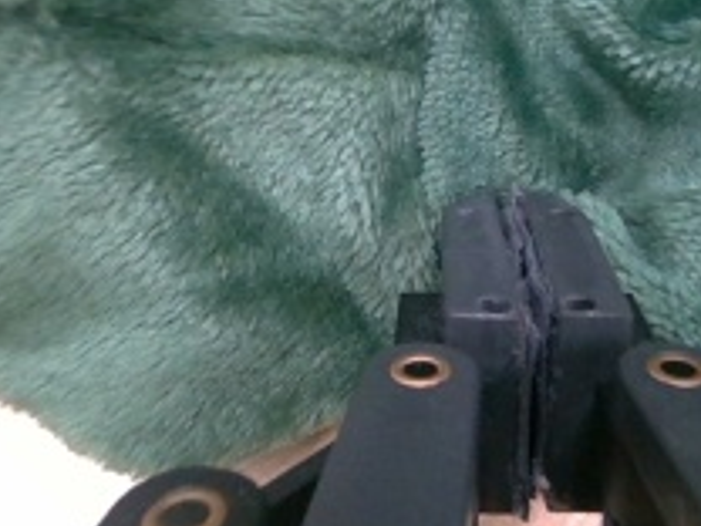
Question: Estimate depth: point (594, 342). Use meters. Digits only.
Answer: 0.072

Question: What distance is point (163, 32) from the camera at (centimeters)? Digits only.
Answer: 12.7

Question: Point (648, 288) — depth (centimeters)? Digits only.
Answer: 9.5

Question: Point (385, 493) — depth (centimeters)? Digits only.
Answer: 5.5

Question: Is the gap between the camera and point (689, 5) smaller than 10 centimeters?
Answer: no

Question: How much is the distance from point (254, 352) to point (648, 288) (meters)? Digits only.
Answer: 0.053

